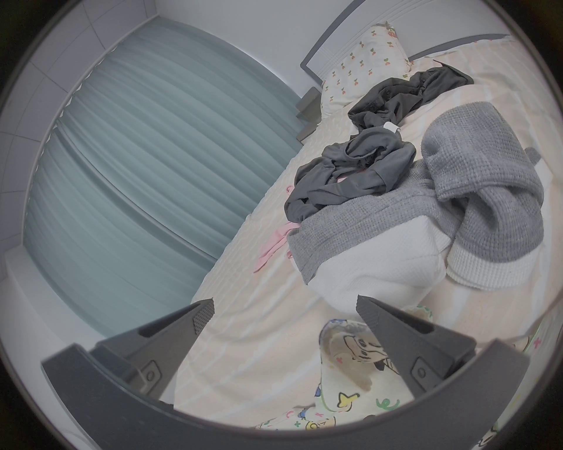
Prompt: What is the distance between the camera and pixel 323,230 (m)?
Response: 0.175 meters

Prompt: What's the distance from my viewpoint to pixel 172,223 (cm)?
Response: 102.2 centimeters

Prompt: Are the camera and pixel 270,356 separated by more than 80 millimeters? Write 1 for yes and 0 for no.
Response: 1

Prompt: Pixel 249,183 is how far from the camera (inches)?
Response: 47.3 inches

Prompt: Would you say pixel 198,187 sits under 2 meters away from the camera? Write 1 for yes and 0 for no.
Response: 1

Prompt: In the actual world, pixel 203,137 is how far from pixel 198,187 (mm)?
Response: 406 millimeters

